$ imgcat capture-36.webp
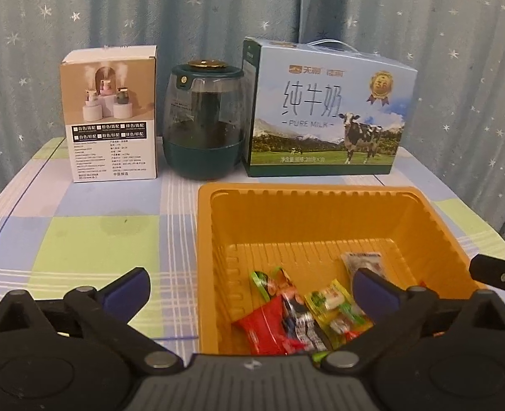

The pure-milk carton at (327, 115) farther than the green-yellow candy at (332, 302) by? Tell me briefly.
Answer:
16.9 cm, approximately.
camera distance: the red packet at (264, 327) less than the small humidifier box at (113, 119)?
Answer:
Yes.
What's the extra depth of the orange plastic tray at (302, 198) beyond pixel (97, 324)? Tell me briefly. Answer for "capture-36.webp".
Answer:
Approximately 26.1 cm.
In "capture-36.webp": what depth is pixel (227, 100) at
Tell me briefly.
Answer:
Somewhere near 39.6 cm.
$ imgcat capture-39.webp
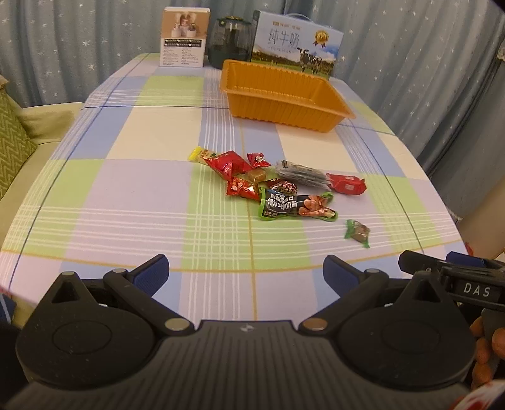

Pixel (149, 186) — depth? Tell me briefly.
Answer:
Depth: 30.2 cm.
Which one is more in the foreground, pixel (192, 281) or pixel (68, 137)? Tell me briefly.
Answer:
Should be pixel (192, 281).
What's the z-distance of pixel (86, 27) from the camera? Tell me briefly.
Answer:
It's roughly 56.3 cm from the lens.
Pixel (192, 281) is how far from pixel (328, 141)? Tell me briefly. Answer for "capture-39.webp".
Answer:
Straight line: 38.0 cm.
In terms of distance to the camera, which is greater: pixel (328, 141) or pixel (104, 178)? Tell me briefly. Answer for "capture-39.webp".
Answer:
Pixel (328, 141) is further away.
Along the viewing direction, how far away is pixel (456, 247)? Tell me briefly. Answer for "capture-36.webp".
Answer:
I'd estimate 28.0 cm.
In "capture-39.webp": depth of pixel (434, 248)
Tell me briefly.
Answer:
About 31.4 cm.
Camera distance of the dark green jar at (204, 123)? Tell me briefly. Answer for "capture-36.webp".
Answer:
Its depth is about 39.5 cm.
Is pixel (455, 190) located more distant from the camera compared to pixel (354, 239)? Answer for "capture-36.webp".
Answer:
Yes.
